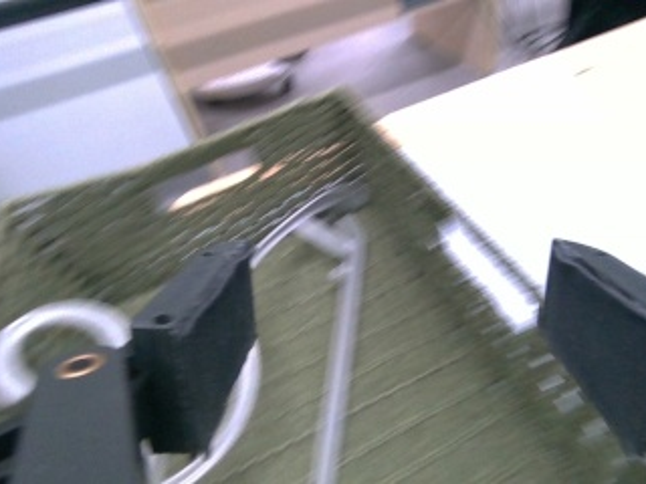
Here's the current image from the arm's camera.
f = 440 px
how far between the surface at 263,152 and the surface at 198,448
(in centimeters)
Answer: They're about 29.7 centimeters apart.
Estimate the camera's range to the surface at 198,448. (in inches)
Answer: Maybe 2.9 inches.
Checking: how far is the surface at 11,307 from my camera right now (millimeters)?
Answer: Its depth is about 268 millimeters.
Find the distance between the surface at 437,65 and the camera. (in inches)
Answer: The camera is 73.5 inches from the surface at 437,65.
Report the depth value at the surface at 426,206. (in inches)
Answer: The surface at 426,206 sits about 10.4 inches away.
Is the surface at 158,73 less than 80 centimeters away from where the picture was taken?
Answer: No.
